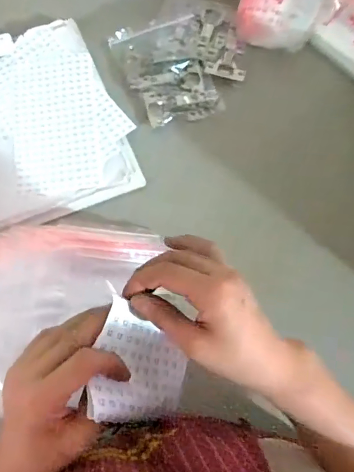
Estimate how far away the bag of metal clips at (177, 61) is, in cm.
65.1
